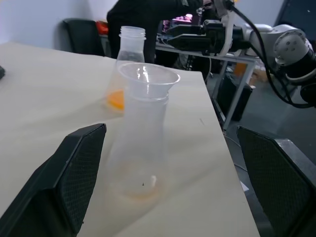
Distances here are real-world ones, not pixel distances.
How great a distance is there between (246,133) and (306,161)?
3.0 centimetres

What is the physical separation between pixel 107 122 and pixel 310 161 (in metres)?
0.324

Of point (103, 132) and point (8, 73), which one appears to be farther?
point (8, 73)

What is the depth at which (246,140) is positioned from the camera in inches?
3.68

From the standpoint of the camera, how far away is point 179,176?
25.9 centimetres

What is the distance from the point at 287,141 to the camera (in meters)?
0.074

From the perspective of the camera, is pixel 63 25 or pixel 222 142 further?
pixel 63 25

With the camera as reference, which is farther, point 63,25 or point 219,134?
point 63,25

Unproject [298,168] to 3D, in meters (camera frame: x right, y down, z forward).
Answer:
(0.046, 0.016, 0.063)

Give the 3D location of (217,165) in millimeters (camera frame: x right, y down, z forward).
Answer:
(92, 70, 293)

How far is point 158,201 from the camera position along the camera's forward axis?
22.2cm

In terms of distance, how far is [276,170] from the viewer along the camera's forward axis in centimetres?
7.0

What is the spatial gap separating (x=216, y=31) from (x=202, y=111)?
18.5 centimetres

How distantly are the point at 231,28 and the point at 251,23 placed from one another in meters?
0.033

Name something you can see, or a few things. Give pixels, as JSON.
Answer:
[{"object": "funnel", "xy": [147, 79]}]

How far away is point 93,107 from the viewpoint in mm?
395

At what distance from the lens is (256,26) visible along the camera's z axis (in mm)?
320

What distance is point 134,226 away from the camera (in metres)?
0.194
